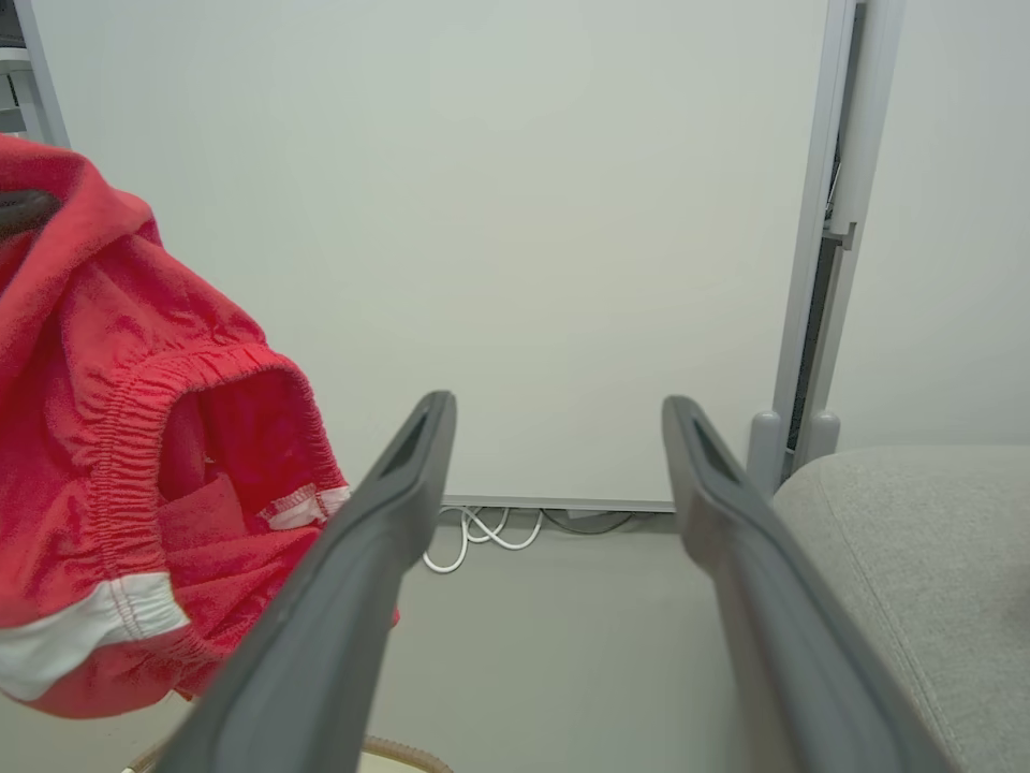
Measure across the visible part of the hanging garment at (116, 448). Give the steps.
Physical size ≈ 17.0 cm
Endpoints: (116, 189), (116, 715)
Size in the image = 715 − 189 = 526 px
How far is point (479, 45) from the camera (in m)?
0.587
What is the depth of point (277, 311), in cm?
74.3
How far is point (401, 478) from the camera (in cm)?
8.4
